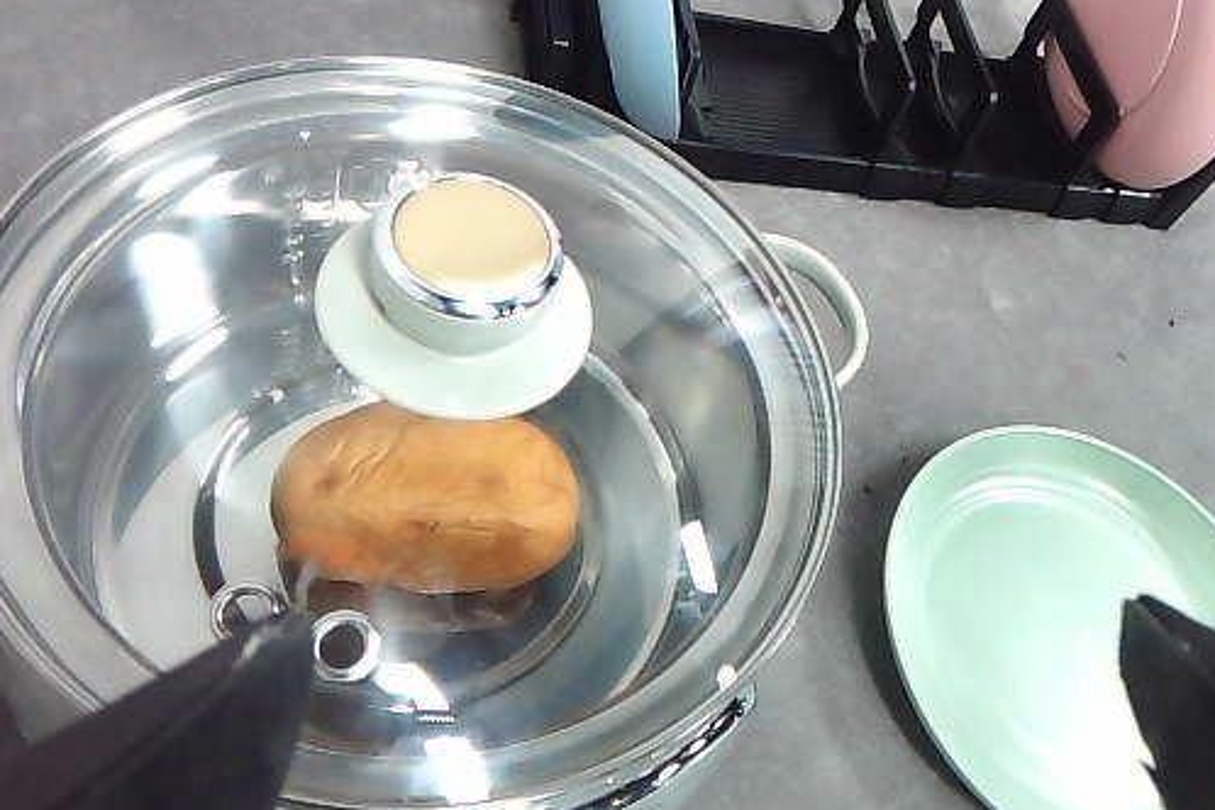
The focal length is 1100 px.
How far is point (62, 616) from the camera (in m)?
0.25
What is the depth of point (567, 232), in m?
0.41
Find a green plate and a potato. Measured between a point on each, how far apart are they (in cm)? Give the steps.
Green plate: pixel (1028, 530), depth ≈ 53.0 cm
Potato: pixel (389, 498), depth ≈ 33.5 cm
Gap across the image ≈ 24.8 cm
Depth gap = 53.0 - 33.5 = 19.5 cm
Total distance = √(gap across the image² + depth gap²) = √(24.8² + 19.5²) = 31.5 cm
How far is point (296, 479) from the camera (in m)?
0.34
